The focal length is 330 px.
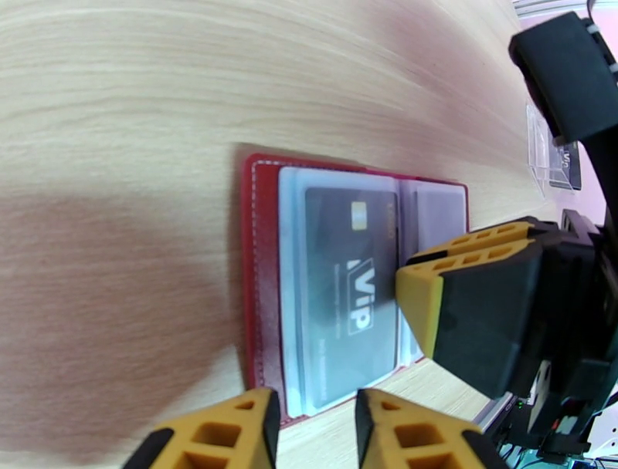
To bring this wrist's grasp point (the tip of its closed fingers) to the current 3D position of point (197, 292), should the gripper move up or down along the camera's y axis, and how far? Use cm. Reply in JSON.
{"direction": "up", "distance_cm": 3.2}

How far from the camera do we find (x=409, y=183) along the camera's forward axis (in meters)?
0.149

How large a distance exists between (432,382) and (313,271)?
13.7cm

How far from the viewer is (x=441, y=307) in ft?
0.351

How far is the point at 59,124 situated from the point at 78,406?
8.9 centimetres

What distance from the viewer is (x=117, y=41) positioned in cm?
7.6

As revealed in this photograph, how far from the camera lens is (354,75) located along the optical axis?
5.48 inches

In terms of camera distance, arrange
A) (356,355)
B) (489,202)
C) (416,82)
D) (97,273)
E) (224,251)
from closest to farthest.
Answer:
(97,273) < (224,251) < (356,355) < (416,82) < (489,202)

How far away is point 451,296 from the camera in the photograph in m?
0.104

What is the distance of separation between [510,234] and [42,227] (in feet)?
0.559

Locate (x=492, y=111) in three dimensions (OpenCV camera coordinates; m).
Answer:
(0.168, -0.121, 0.249)

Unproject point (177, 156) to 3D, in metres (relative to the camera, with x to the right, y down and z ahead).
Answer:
(-0.043, -0.027, 0.094)

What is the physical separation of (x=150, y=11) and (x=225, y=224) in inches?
3.37

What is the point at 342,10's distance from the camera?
13.4cm

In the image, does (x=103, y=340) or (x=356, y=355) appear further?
(x=356, y=355)

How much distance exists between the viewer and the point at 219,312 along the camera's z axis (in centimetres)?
10.4

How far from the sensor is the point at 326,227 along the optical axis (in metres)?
0.119

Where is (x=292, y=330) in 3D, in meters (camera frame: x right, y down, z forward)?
(-0.007, 0.032, 0.113)

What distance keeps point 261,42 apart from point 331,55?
0.036 m

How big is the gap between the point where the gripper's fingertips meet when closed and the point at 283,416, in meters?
0.035

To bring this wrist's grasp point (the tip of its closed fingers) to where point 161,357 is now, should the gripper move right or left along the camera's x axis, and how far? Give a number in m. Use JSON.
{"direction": "left", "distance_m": 0.051}

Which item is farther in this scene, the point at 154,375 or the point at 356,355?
the point at 356,355

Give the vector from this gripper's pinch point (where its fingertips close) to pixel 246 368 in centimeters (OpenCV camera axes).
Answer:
(-2.7, -0.2, 2.0)

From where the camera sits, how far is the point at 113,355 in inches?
3.22

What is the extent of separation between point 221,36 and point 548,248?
136mm

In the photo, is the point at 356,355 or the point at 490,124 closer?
the point at 356,355

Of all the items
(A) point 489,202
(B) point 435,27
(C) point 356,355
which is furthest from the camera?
(A) point 489,202
